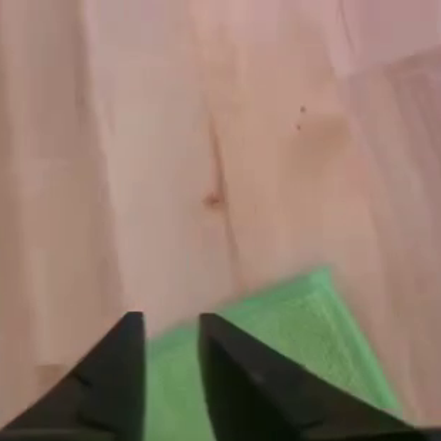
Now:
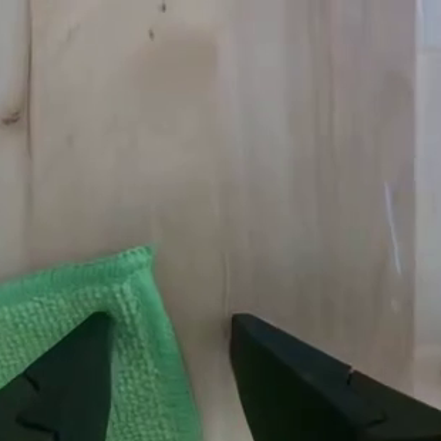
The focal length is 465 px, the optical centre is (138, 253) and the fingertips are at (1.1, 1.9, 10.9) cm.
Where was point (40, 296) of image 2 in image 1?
[255, 311]
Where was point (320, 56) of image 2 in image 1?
[427, 115]
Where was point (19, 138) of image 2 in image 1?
[220, 213]
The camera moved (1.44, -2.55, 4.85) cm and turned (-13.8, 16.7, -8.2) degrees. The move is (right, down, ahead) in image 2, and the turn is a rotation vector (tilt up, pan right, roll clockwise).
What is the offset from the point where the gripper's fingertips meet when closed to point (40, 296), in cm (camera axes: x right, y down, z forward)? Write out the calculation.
Same point in image 1: (255, 311)
Lens distortion: small
Without the rotation = (255, 311) rotated by (13.8, -16.7, 8.2) degrees = (116, 204)
Shift in y = 204 - 296 = -92 px
Pixels from centre = 204 - 253 = -49 px
Depth = (focal length · move down - pixels from centre · move ahead) / shift = (465 · (-2.55) - (-49) · 4.85) / (-92) = (-1185.75 - (-237.65)) / (-92) = -948.1 / (-92) = 10.3 cm
Right of the camera = (x - centre x) · depth / focal length = (40 - 138) · 10.3 / 465 = -2.2 cm
Down from the camera = (y - centre y) · depth / focal length = (296 - 253) · 10.3 / 465 = 1.0 cm
Offset = (right, down, depth) - fingertips = (-2.2, 1.0, 10.3) - (1.1, 1.9, 10.9) = (-3.3, -0.9, -0.6) cm
Between the fingers? maybe
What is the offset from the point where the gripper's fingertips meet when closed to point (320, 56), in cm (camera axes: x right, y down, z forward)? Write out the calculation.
Same point in image 1: (427, 115)
Lens distortion: small, but the parallax is too slight for a reliable depth
Estimated depth ≈ 9.9 cm
Right of the camera = (x - centre x) · depth / focal length = (320 - 138) · 9.9 / 465 = 3.9 cm
Down from the camera = (y - centre y) · depth / focal length = (56 - 253) · 9.9 / 465 = -4.2 cm
Offset = (right, down, depth) - fingertips = (3.9, -4.2, 9.9) - (1.1, 1.9, 10.9) = (2.8, -6.1, -1.0) cm
Between the fingers? no
